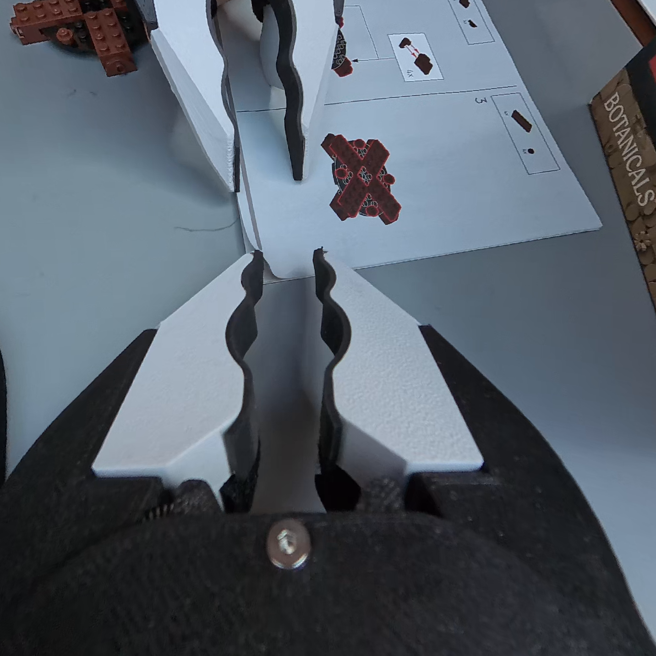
> Tell me how far into the scene the real partial build at (78, 13) sits, measured from the camera. In millimeters, please.
165
> The point at (11, 222) is how far from the camera? In millimeters, please.
146
> Depth comparison between the point at (418, 139) and the point at (334, 445): which is farther?
point at (418, 139)
